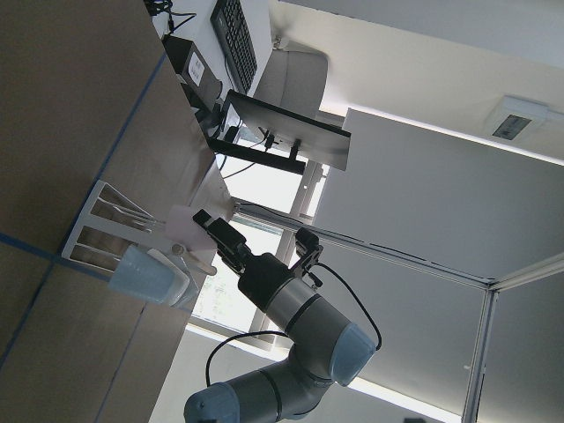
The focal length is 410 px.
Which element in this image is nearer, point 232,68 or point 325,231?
point 232,68

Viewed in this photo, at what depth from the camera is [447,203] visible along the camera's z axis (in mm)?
2622

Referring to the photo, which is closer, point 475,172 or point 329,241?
point 329,241

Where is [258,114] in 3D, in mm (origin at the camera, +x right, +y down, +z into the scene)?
(-61, -256, 1050)

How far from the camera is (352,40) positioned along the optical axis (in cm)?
225.3

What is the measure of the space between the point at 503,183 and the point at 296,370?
8.261 ft

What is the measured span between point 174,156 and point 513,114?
210.1 cm

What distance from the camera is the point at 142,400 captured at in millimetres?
1134

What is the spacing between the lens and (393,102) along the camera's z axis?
8.696ft

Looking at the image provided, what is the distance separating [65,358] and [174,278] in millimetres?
264

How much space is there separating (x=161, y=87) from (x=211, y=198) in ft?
1.59

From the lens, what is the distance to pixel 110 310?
816 mm

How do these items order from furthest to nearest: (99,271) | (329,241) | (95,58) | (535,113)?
(535,113) → (329,241) → (99,271) → (95,58)

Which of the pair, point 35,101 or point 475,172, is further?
point 475,172

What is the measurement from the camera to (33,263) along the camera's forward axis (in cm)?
56.6

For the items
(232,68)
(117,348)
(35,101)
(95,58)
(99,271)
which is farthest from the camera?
(232,68)

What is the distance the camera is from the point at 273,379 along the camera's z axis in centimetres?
56.3

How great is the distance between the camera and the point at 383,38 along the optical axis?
2.17 meters

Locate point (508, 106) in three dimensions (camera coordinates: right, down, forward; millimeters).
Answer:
(1250, -597, 2266)

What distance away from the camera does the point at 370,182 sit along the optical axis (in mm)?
2698

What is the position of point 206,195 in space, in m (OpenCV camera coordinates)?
(-0.215, -0.053, 1.160)

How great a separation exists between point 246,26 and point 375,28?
1083 millimetres

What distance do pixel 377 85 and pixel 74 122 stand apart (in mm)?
2266
